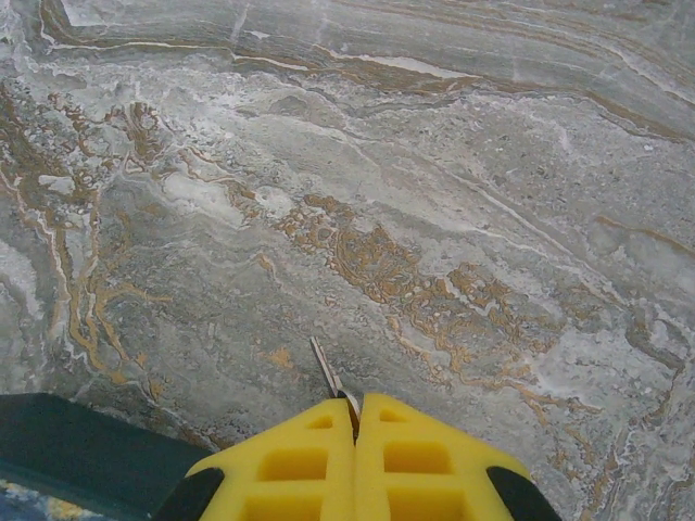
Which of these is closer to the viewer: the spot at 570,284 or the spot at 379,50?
the spot at 570,284
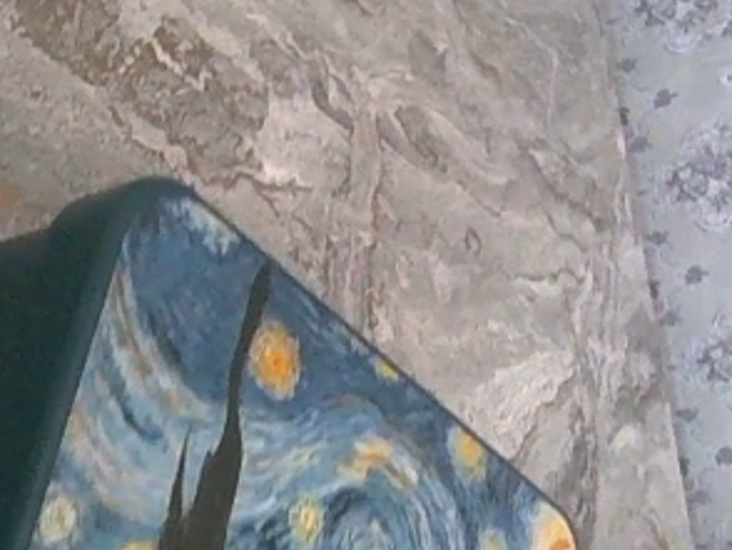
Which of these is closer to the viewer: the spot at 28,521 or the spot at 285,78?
the spot at 28,521
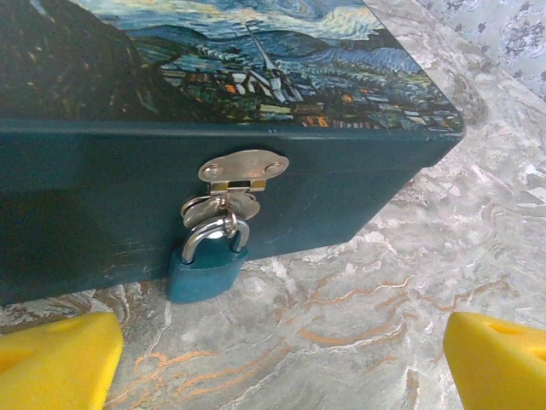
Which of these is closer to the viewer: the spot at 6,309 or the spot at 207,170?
the spot at 207,170
